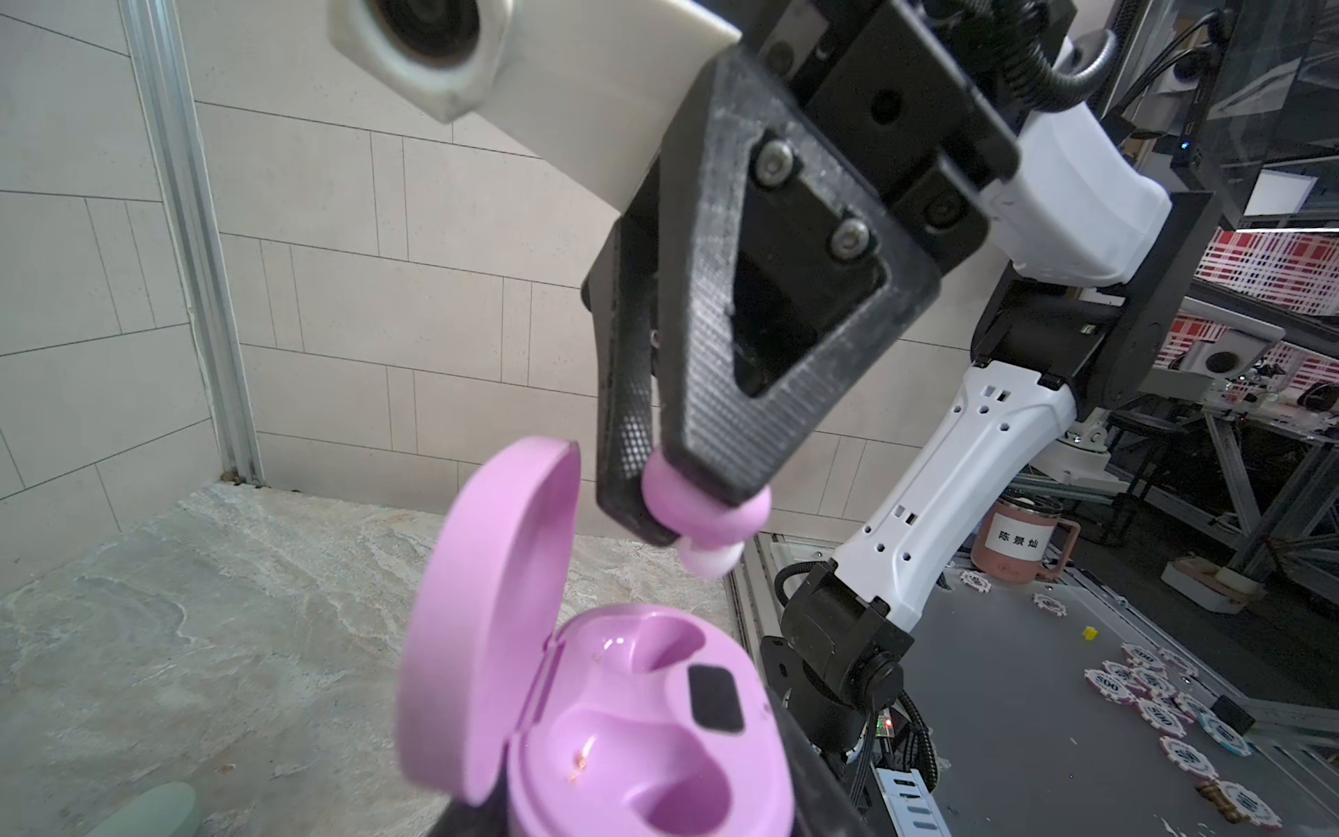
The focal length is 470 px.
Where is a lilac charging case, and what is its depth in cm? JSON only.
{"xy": [602, 704], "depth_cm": 7.0}
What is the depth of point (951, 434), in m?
0.354
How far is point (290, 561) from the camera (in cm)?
52.7
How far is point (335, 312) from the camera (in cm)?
61.5
